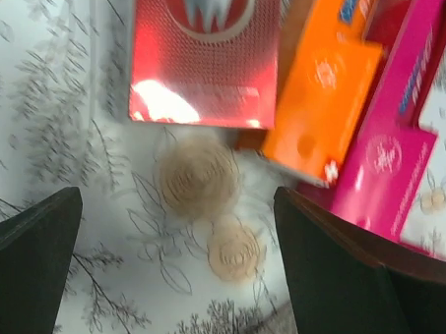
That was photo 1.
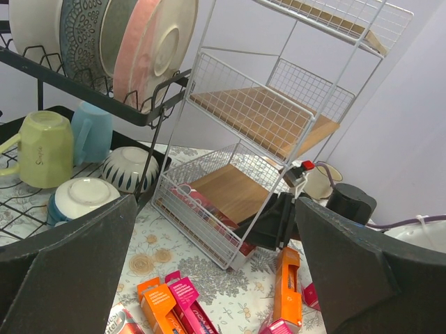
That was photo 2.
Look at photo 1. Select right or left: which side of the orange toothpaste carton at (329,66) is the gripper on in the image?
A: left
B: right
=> A
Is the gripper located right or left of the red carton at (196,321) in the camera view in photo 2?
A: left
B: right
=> B
